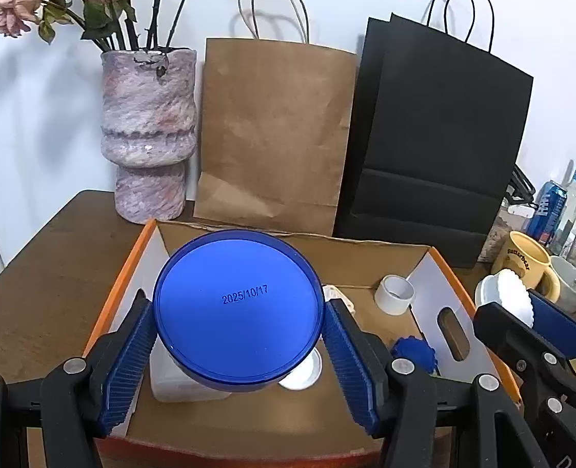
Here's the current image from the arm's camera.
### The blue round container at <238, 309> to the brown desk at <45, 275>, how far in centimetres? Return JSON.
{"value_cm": 31.0}

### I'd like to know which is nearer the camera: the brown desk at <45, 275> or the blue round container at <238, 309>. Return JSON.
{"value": "blue round container"}

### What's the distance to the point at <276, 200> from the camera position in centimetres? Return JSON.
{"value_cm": 43.5}

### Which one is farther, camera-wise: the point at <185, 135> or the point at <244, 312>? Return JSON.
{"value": "point at <185, 135>"}

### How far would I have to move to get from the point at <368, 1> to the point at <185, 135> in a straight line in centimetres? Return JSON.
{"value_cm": 33.1}

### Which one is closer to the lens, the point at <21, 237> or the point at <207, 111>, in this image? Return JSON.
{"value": "point at <207, 111>"}

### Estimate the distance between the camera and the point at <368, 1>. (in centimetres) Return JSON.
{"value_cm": 35.6}

